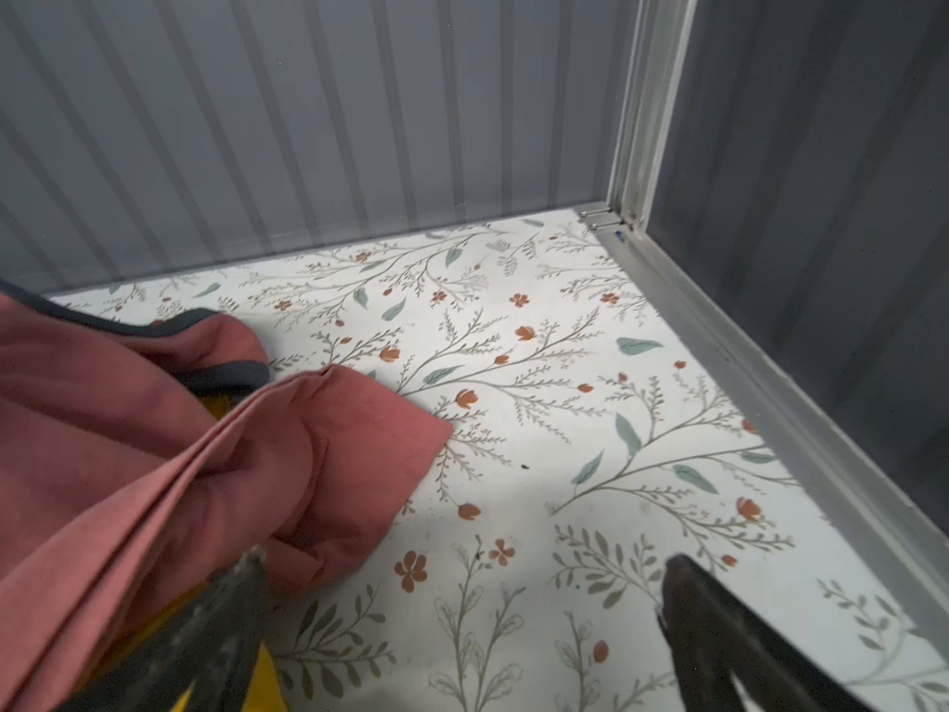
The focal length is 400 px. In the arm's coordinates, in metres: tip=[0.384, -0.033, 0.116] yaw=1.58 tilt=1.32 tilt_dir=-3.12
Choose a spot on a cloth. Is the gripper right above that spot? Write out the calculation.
Cloth: pixel (102, 461)
Going straight down, the gripper lands at: (478, 687)
Gap right in the image ≈ -0.114 m
Gap up in the image ≈ 0.036 m
Image right, in the arm's axes = (cos(yaw), sin(yaw)) = (cos(1.58), sin(1.58)) = (-0.009, 1.000)
Image up, in the arm's axes = (-sin(yaw), cos(yaw)) = (-1.000, -0.009)
Move = gap right × image right + gap up × image up = -0.114 × (-0.009, 1.000) + 0.036 × (-1.000, -0.009) = (-0.035, -0.114) m
New position = tip + move = (0.384, -0.033) + (-0.035, -0.114) = (0.349, -0.147) m
Length of the move = √((-0.035)² + (-0.114)²) = 0.119 m
Lined up (within 0.02 m)? 0.119 ≥ 0.02, so no
